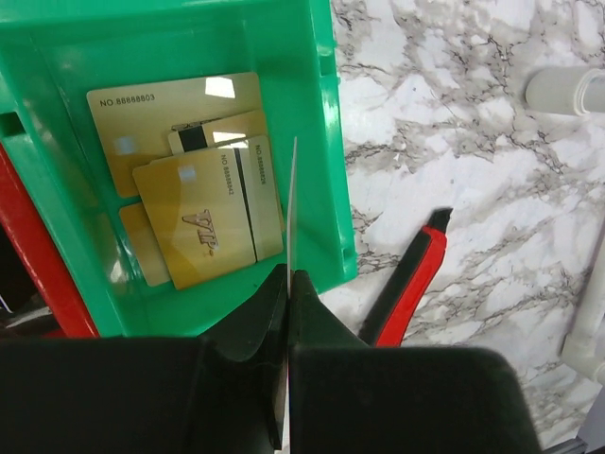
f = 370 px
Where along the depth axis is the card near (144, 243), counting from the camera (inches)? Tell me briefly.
The estimated depth of the card near (144, 243) from the camera is 8 in.
